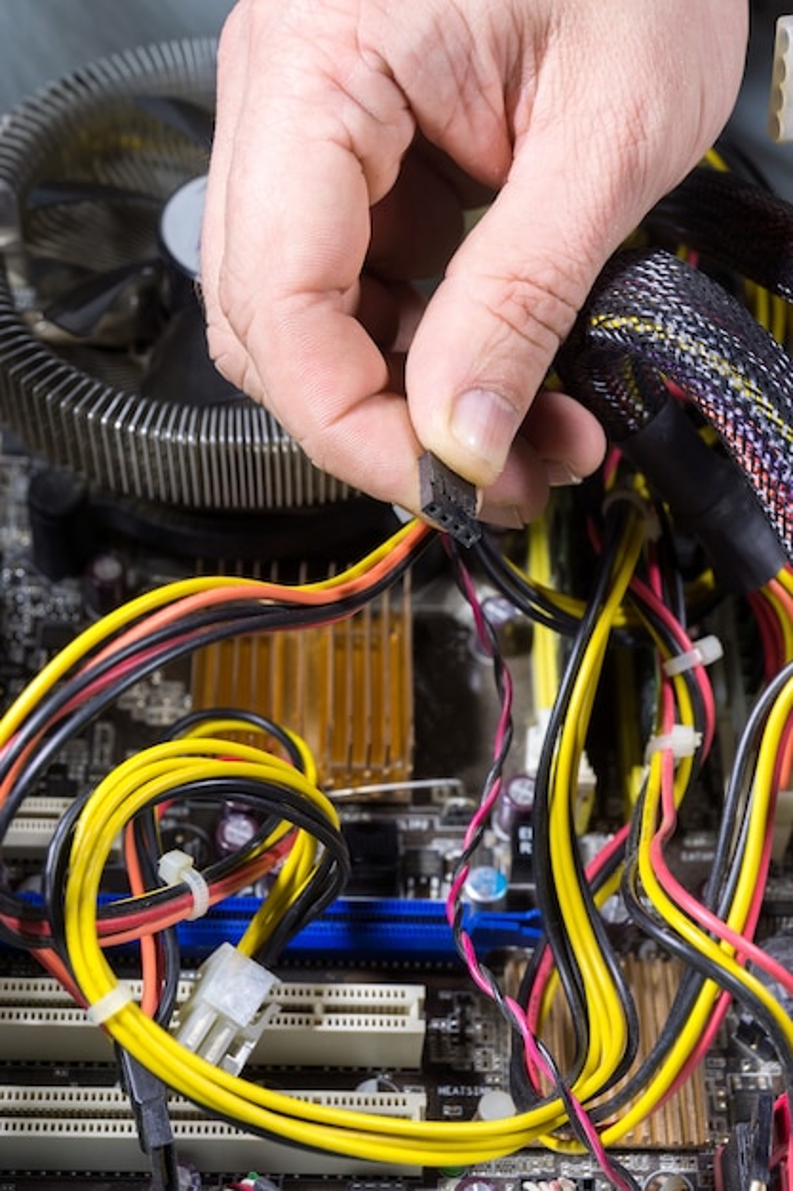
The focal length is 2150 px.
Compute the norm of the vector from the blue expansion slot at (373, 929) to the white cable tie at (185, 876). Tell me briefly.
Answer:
It comes to 2.3in.
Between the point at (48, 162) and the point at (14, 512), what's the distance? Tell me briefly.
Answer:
They're about 3.6in apart.
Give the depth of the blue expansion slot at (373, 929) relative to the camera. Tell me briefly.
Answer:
Looks like 17.2in.
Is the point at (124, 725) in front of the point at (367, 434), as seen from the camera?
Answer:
Nope
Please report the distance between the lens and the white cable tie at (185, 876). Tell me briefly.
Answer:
Maybe 15.5in.
